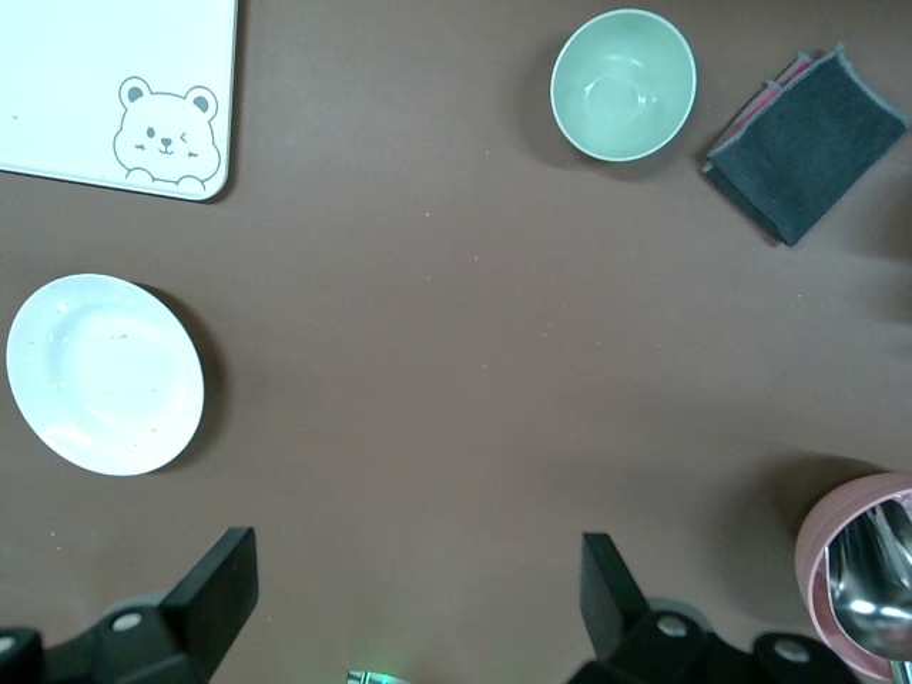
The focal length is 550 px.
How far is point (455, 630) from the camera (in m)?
0.645
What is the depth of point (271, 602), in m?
0.663
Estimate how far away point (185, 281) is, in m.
0.590
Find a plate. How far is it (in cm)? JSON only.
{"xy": [103, 362], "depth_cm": 60.8}
